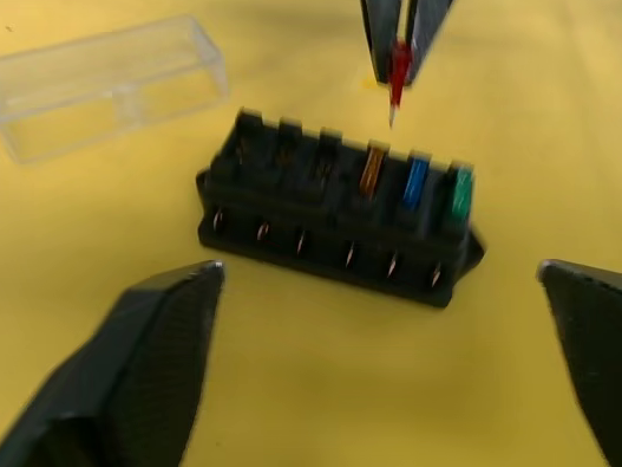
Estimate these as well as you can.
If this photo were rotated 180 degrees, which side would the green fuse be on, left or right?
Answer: Left.
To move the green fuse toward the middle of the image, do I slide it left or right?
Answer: Left.
